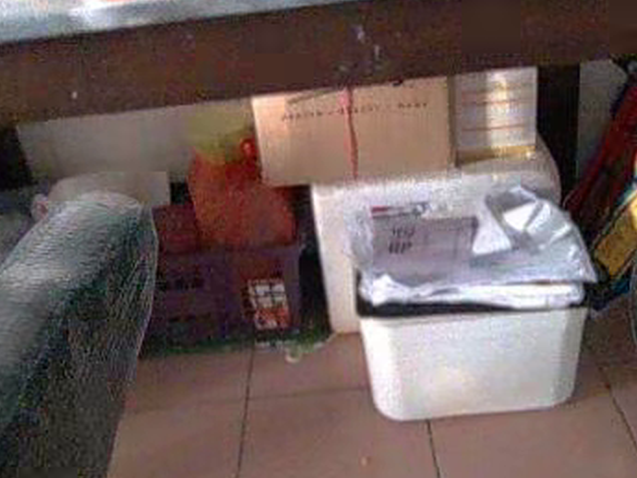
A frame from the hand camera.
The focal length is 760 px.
[request] I'm trying to figure out if the surface at [36, 432] or the surface at [279, 37] is closer to the camera. Which?
[reply] The surface at [36, 432].
[request] Pick the farther one: the surface at [423, 250] or the surface at [104, 98].
[reply] The surface at [423, 250].
[request] For the log: distance between the surface at [423, 250] and the surface at [294, 174]?
[reply] About 25.6 cm.
[request] At what distance from the camera does the surface at [512, 115] appear?
[reply] About 114.9 cm.
[request] Determine the distance from the surface at [36, 432] to the surface at [104, 98].
[reply] About 58.7 cm.
